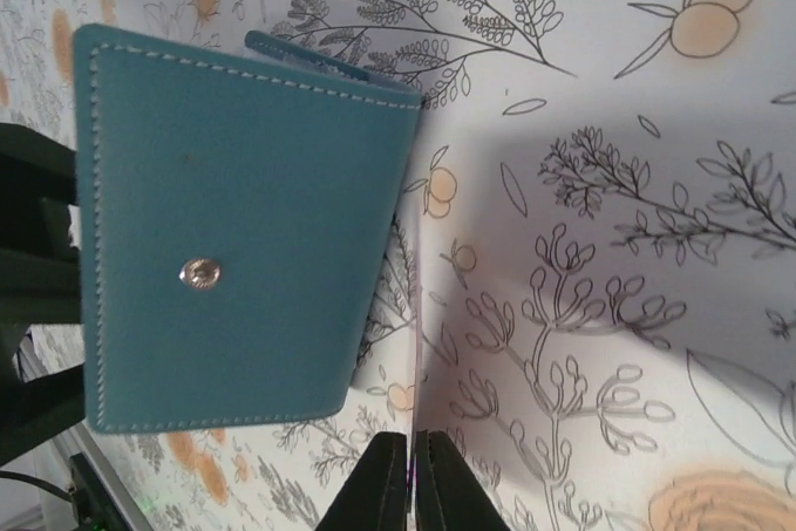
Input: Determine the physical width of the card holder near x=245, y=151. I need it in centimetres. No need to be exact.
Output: 7 cm
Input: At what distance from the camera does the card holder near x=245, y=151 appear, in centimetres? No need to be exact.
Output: 11 cm
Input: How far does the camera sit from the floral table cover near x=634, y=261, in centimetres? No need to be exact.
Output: 10 cm
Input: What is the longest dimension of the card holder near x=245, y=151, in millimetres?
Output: 130 mm
